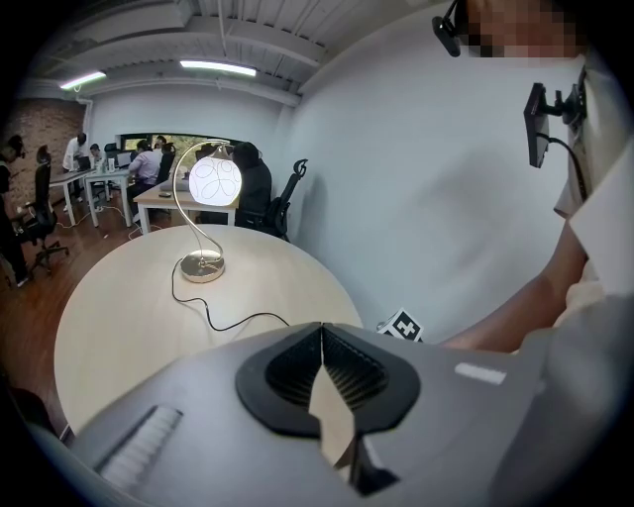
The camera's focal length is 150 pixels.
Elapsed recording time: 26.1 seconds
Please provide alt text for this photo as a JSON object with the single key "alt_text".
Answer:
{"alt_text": "Fisheye view over a gripper towards a glowing table lamp on a round table, with people working at desks in the background."}
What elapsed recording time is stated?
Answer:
26.1 seconds
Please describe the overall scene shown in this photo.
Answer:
The photo presents a wide-angle view of an office with white walls, a section of brick wall and a wooden floor. A round, light-coloured table bearing a globe-shaded lamp occupies the area beyond a grey gripper, while several people are gathered around desks in the background. Part of a person wearing mounted equipment is visible at the right.
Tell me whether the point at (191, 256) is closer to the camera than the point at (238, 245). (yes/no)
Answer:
Yes
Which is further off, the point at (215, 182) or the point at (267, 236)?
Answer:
The point at (267, 236) is more distant.
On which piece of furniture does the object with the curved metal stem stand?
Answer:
On the round table
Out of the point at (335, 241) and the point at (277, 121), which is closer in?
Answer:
Looks like the point at (335, 241).
